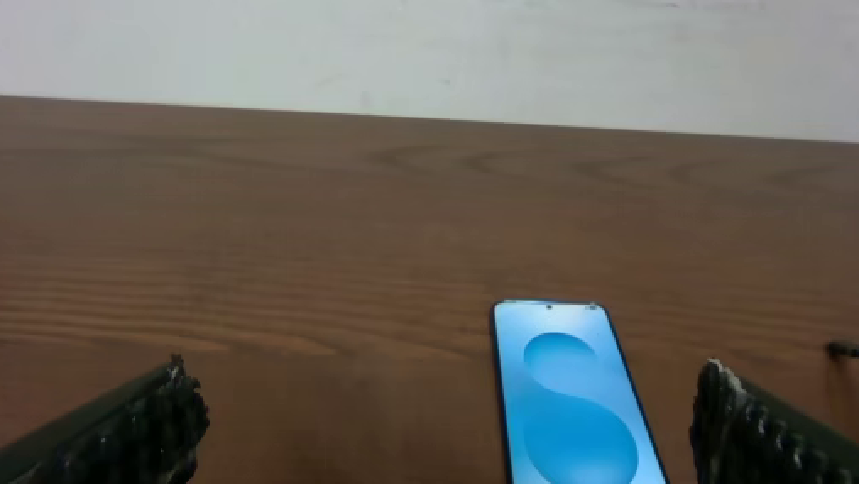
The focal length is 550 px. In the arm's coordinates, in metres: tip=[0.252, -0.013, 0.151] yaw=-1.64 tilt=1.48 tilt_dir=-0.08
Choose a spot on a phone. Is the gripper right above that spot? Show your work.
Phone: at (582, 461)
Where the gripper would land: below the image
Offset right in the image ≈ 0.073 m
Offset up in the image ≈ 0.098 m
Image right, in the arm's axes = (cos(yaw), sin(yaw)) = (cos(-1.64), sin(-1.64)) = (-0.069, -0.998)
Image up, in the arm's axes = (-sin(yaw), cos(yaw)) = (0.998, -0.069)
Move = offset right * image right + offset up * image up = 0.073 * (-0.069, -0.998) + 0.098 * (0.998, -0.069) = (0.093, -0.080) m
New position = tip + move = (0.252, -0.013) + (0.093, -0.080) = (0.345, -0.093) m
Distance to move = sqrt(0.093^2 + (-0.080)^2) = 0.123 m
Lined up (within 0.02 m)? 0.123 >= 0.02, so no
